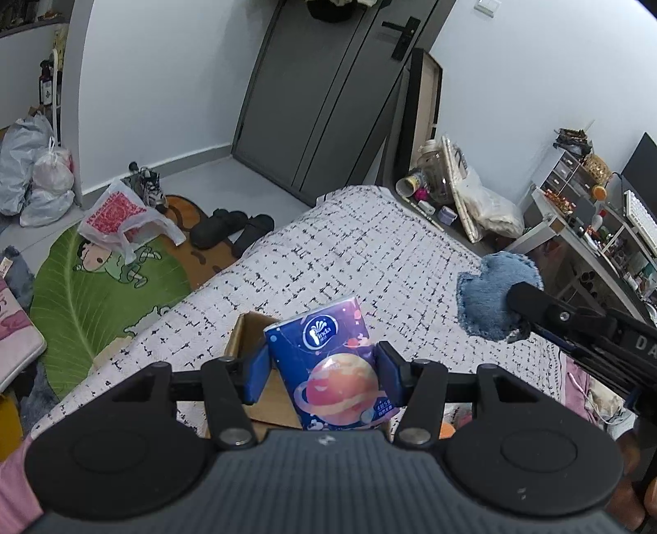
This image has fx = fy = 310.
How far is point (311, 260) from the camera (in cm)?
49.1
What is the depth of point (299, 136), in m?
1.337
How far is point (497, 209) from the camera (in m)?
0.862
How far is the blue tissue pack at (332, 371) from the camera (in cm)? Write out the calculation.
True size ≈ 4.3 cm
Edges: (287, 389), (374, 356)
Size in pixels = √((374 − 287)² + (389 − 356)²) = 93 px
Distance from the camera = focal length × true size / size in pixels = 310 × 4.3 / 93 = 14.3 cm
